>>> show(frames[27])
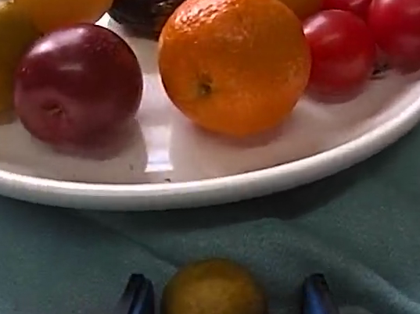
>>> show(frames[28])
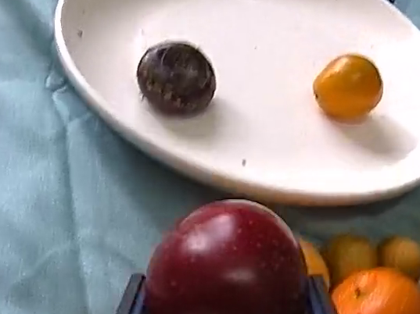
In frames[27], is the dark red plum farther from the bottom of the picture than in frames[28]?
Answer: yes
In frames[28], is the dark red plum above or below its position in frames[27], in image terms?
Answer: below
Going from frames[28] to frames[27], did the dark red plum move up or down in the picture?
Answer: up
